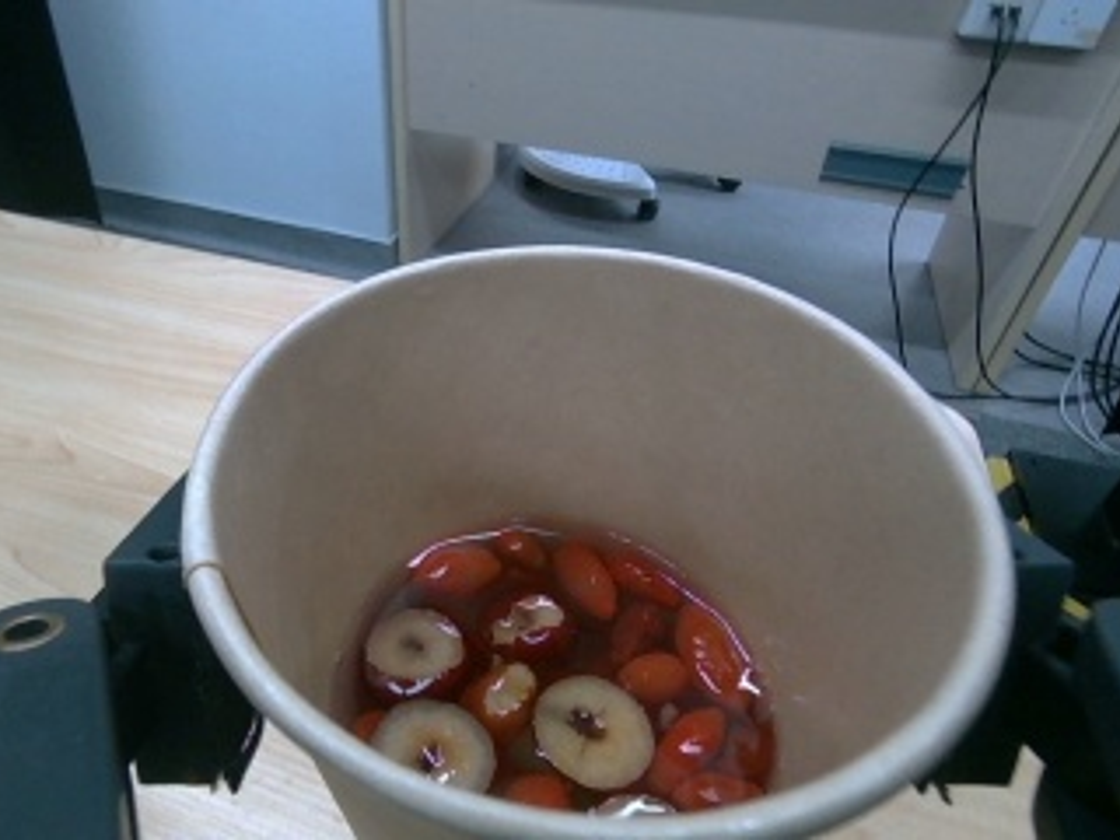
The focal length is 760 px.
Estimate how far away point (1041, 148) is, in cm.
114.2
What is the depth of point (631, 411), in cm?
12.1
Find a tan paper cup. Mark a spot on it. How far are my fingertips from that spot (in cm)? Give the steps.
Where the fingertips would meet: at (540, 464), depth ≈ 11.2 cm
Tan paper cup: at (610, 390), depth ≈ 12.0 cm
Ahead = object depth − fingertip depth = 12.0 − 11.2 = 0.8 cm
Right of the fingertips ≈ 1.2 cm
Down from the fingertips ≈ -1.1 cm
Straight-line distance = √(ahead² + right² + down²) = √(0.8² + 1.2² + (-1.1)²) = 1.8 cm
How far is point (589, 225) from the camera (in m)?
1.873
